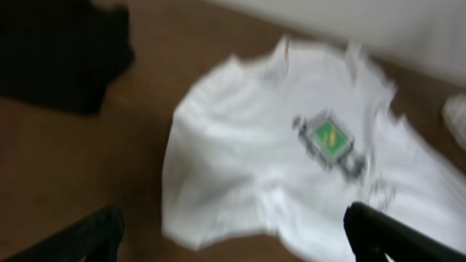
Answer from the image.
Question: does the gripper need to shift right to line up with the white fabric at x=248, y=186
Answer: yes

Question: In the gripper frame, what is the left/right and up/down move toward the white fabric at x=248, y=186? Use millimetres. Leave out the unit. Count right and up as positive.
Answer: [19, -138]

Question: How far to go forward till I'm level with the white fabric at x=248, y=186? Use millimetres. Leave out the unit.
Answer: 187

